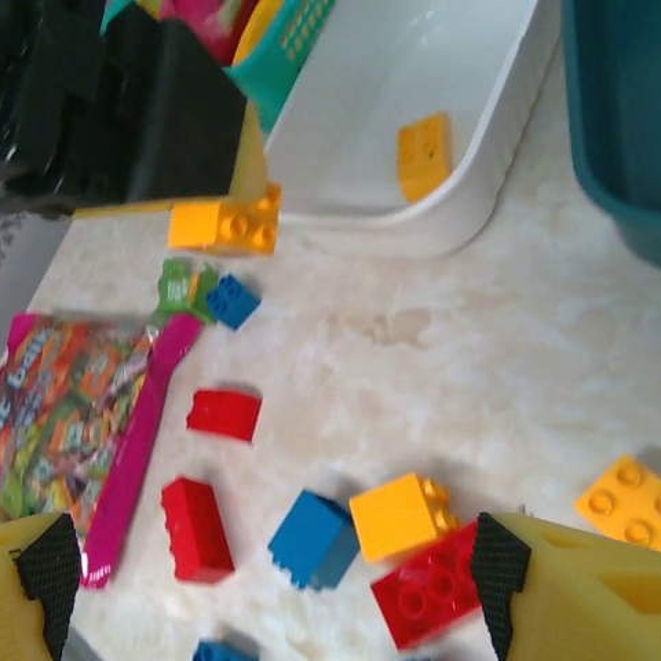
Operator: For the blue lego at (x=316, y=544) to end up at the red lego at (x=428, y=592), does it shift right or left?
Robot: Right.
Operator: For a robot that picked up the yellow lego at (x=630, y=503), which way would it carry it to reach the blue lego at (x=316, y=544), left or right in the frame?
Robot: Left.
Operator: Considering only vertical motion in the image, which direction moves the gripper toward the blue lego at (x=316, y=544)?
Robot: Down.
